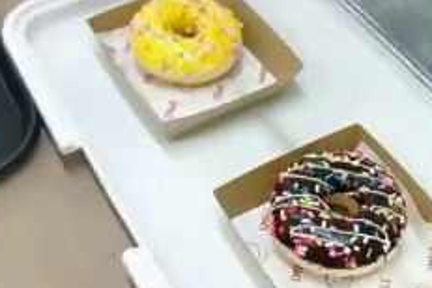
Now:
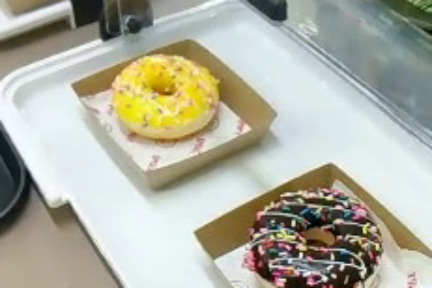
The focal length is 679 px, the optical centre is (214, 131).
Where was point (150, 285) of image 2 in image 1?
[164, 242]
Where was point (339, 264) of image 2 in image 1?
[362, 236]
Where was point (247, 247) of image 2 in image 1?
[267, 209]
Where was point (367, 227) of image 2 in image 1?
[393, 197]
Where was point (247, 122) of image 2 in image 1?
[271, 71]
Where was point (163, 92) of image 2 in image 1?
[185, 34]
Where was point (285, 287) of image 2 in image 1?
[305, 255]
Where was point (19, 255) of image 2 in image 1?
[27, 202]
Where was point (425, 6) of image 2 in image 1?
out of view
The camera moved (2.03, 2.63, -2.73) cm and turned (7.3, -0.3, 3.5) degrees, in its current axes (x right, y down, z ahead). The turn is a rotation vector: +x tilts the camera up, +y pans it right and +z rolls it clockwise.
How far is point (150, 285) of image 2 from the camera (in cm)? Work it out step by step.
Same point in image 1: (164, 242)
Lens distortion: small
Without the rotation = (164, 242) rotated by (-7.3, 0.3, -3.5) degrees = (176, 336)
Parallax in y = 336 - 285 = 51 px
Pixels from centre = 336 - 131 = 205 px
Depth = (focal length × move down - pixels from centre × move ahead) / parallax = (679 × 2.63 - 205 × (-2.73)) / 51 = (1785.77 - (-559.65)) / 51 = 2345.42 / 51 = 46.0 cm
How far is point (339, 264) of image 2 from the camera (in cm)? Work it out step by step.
Same point in image 1: (362, 236)
Lens distortion: small
Without the rotation = (362, 236) rotated by (-7.3, 0.3, -3.5) degrees = (379, 317)
Parallax in y = 317 - 264 = 53 px
Pixels from centre = 317 - 131 = 186 px
Depth = (focal length × move down - pixels from centre × move ahead) / parallax = (679 × 2.63 - 186 × (-2.73)) / 53 = (1785.77 - (-507.78)) / 53 = 2293.55 / 53 = 43.3 cm
